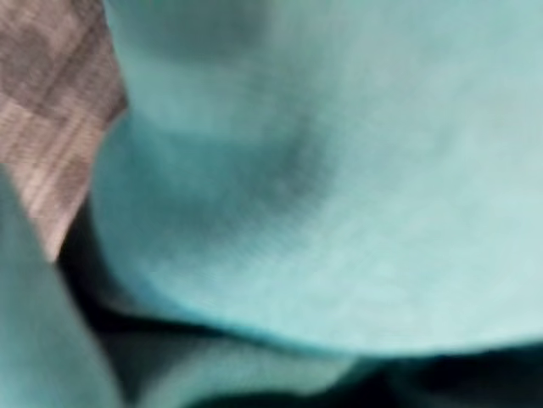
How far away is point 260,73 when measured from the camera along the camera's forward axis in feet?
0.164

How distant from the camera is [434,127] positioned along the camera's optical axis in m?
0.049

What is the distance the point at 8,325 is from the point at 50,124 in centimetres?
38.4

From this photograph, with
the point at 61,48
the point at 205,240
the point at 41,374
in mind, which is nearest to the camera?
the point at 41,374

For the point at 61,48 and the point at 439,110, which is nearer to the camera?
the point at 439,110

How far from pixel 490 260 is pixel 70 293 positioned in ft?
0.304

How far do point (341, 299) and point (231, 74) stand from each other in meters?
0.056

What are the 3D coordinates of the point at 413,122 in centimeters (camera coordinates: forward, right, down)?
(5.0, 2.6, -1.7)

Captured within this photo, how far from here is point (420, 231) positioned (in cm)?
5.6

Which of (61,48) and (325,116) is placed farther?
(61,48)

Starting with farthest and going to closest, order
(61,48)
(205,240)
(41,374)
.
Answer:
(61,48) > (205,240) > (41,374)

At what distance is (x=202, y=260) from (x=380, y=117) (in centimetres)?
5.0

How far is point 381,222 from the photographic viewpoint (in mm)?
55

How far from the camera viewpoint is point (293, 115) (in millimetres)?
52

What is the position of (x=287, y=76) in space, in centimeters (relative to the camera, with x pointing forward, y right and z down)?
(5.0, 0.2, -2.6)

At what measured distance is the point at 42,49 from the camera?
0.282 metres

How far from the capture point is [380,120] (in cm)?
5.0

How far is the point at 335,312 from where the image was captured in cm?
6.3

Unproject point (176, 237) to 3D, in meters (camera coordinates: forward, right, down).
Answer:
(0.061, -0.024, 0.006)

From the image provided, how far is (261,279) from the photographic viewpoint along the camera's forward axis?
60 mm

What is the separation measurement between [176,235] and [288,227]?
2.7 cm

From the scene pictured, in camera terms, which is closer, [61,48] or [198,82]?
[198,82]

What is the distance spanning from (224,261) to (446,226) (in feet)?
0.163
